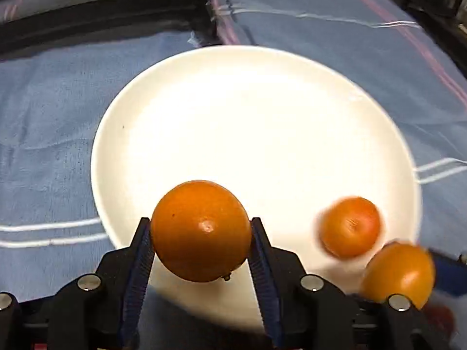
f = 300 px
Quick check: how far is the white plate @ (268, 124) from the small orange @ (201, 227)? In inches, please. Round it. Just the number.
7
